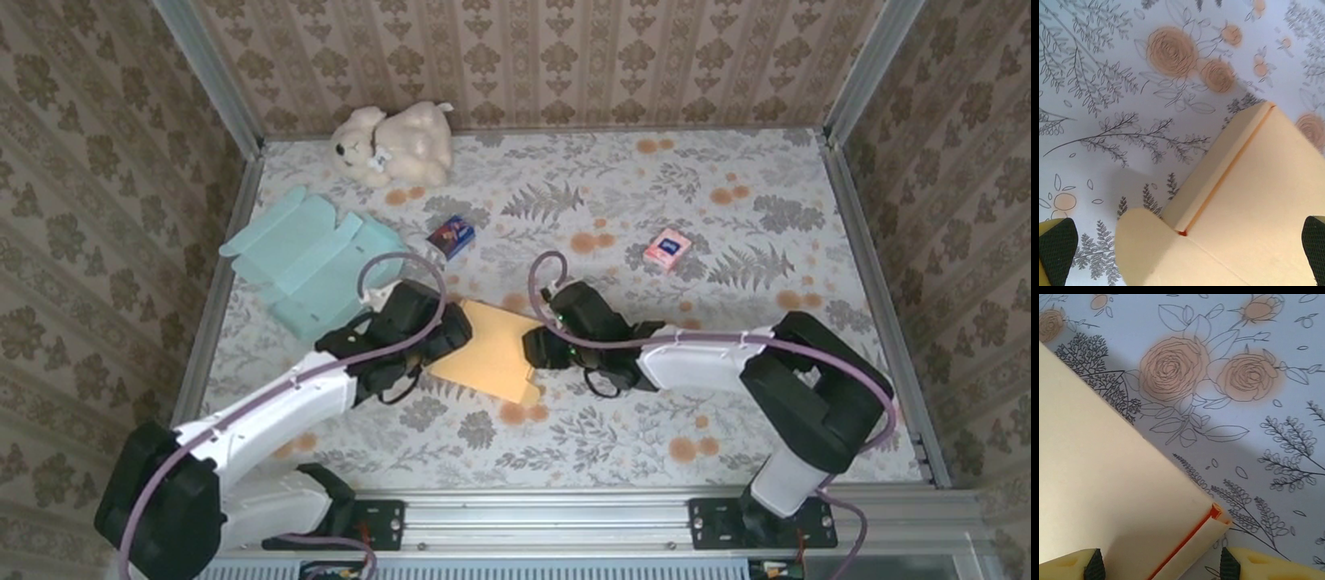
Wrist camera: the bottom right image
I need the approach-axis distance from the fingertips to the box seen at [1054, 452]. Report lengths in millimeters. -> 35
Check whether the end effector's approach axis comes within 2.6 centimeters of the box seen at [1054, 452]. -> no
